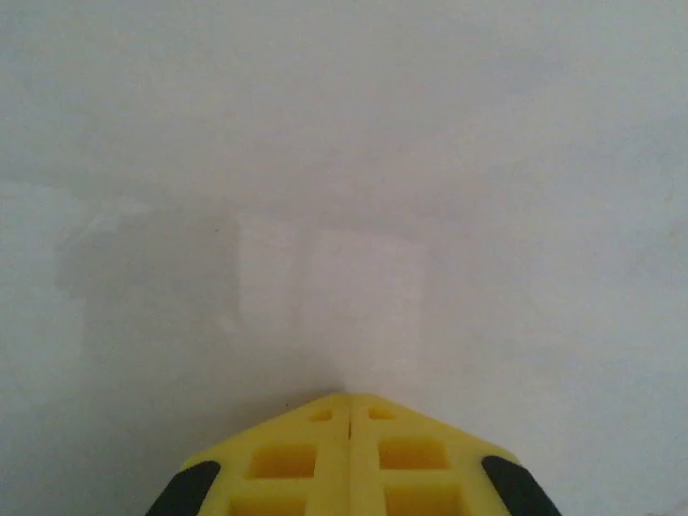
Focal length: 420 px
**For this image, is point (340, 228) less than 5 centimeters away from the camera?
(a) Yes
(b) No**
(b) No

